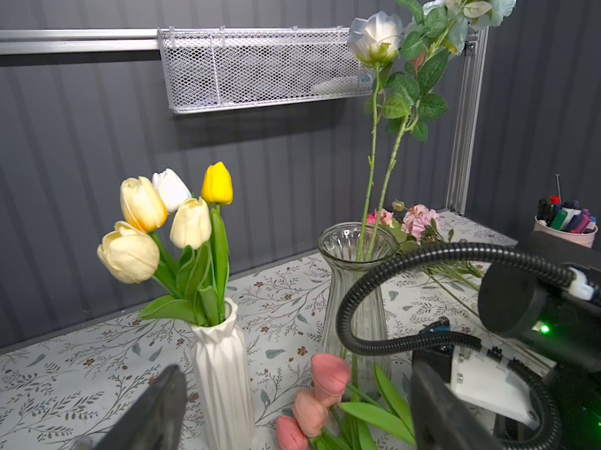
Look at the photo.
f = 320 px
I need to line up with the stem at (376, 68). How far sideways, in inches? Roughly is fine.
Answer:
5 in right
How far away along the pointing direction is the coral-pink tulip at (292, 440) from the gripper fingertips, in inches? Roughly is fine.
Answer:
6 in
What's the approach distance from the fingertips to the coral tulip at (311, 415), in inches? Roughly is fine.
Answer:
6 in
which direction should the robot hand go, and how much, to face the coral tulip at (311, 415) straight on
In inches, please. Roughly is fine.
Answer:
1 in right, then 11 in down
